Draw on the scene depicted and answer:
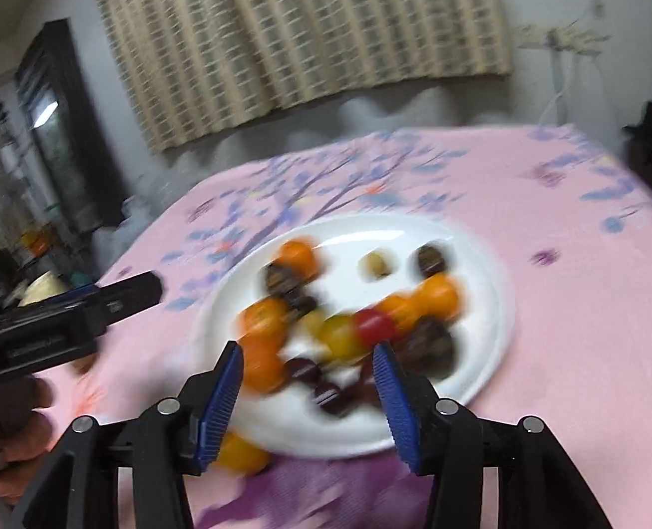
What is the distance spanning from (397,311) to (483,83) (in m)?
0.98

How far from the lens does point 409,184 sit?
0.42 m

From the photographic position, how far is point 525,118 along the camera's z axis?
808 mm

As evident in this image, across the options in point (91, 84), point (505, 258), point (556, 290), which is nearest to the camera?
point (556, 290)

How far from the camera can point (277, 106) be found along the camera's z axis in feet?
3.03

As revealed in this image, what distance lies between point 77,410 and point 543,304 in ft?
1.60

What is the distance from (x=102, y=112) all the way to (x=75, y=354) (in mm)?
1723

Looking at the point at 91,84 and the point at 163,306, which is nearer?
the point at 163,306

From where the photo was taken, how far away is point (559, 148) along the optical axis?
0.39 m

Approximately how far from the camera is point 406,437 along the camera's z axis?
0.07 meters

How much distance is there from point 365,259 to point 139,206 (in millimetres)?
1256

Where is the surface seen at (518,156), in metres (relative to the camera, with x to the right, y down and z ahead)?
(0.319, -0.177, 0.412)

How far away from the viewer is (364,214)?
33.1 cm

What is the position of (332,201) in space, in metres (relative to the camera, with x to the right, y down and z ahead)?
(0.009, -0.090, 0.437)

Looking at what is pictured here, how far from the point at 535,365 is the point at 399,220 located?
0.644 feet

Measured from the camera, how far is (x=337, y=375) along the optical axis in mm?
207

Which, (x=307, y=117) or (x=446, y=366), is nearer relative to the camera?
(x=446, y=366)

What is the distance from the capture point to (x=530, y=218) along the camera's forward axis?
0.962 ft

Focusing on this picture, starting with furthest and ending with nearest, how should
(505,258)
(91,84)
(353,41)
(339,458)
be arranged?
(91,84) > (353,41) > (505,258) > (339,458)

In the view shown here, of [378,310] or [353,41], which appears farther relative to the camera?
[353,41]

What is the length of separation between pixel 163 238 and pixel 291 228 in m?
0.27

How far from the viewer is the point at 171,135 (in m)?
1.12

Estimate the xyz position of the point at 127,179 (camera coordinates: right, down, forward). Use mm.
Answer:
(-1089, -478, 1400)
